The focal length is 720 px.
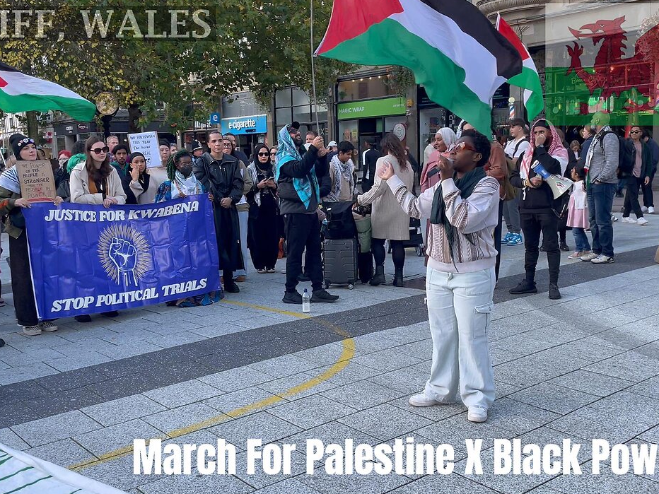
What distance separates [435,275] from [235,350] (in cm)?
238

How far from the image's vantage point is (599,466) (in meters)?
3.98

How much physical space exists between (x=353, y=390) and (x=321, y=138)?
12.0 ft

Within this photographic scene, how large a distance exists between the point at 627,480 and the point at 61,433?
3.37 meters

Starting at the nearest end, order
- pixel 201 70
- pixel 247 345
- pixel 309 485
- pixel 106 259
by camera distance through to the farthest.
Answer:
pixel 309 485 → pixel 247 345 → pixel 106 259 → pixel 201 70

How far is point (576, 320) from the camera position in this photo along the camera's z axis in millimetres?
7289

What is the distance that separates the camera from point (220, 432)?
457cm

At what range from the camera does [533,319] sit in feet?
24.1

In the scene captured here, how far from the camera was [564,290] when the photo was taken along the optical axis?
8.84m

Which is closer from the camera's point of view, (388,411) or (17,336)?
(388,411)

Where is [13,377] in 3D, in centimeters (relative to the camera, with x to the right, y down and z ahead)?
(-262, 108, 592)

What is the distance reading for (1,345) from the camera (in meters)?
6.94

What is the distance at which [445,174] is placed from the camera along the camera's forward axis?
4.61 meters

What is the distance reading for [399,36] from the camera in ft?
18.6

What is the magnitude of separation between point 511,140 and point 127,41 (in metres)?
13.0

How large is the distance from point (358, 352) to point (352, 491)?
2598 millimetres

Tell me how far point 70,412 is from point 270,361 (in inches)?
67.6

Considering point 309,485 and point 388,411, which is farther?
point 388,411

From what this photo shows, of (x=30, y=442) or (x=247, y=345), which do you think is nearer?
(x=30, y=442)

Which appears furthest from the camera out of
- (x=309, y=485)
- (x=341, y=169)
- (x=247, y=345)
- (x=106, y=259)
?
(x=341, y=169)

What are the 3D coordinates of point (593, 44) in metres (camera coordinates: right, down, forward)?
(8.24, -6.33, 22.88)

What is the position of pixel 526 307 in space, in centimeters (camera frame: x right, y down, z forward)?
(213, 66, 793)

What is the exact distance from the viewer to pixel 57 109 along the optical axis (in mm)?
9211
